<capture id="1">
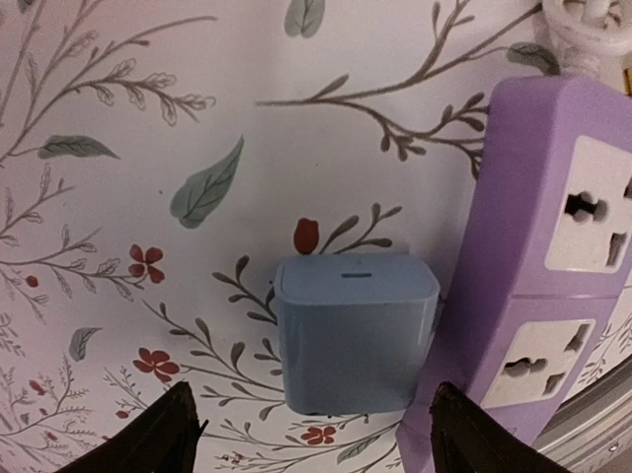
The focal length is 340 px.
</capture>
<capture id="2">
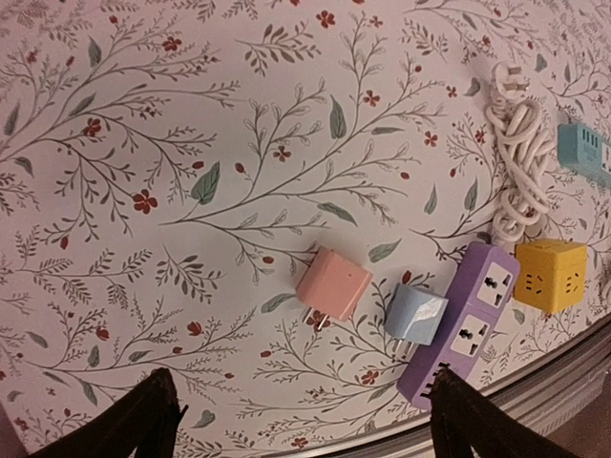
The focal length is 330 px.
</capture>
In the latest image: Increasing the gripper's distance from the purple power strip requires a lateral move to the left.
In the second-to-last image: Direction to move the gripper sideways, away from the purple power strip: left.
